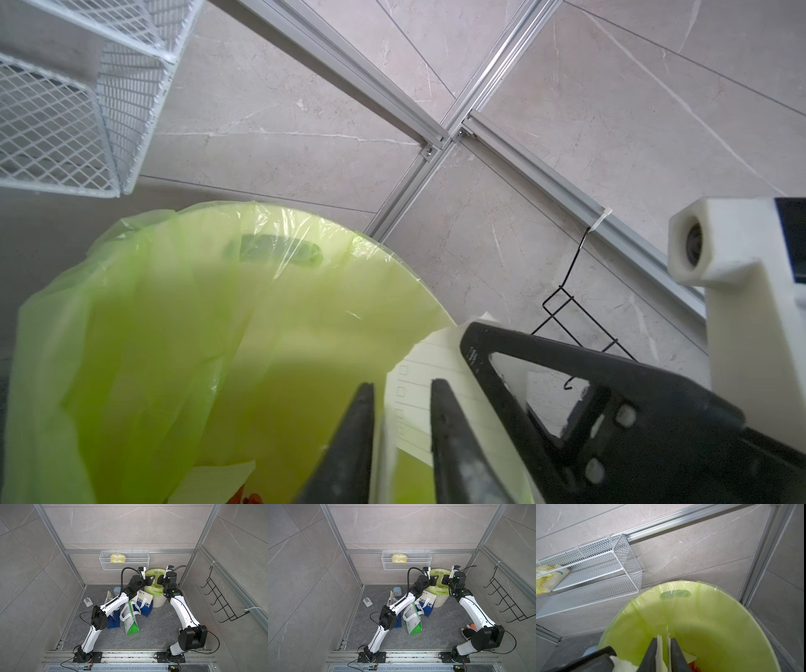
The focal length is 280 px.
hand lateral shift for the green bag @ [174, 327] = 13.9 cm to the left
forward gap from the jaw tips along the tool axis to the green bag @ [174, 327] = 6.9 cm
